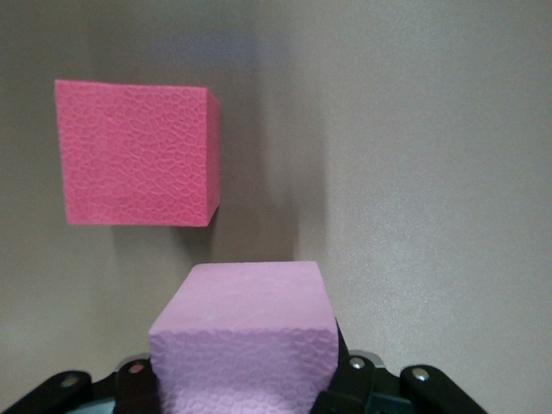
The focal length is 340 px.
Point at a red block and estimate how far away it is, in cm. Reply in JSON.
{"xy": [133, 151], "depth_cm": 13.8}
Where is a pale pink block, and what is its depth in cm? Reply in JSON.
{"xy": [245, 332], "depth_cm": 10.8}
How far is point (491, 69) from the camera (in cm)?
18.3
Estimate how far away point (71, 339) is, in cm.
23.0
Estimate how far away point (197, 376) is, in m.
0.109
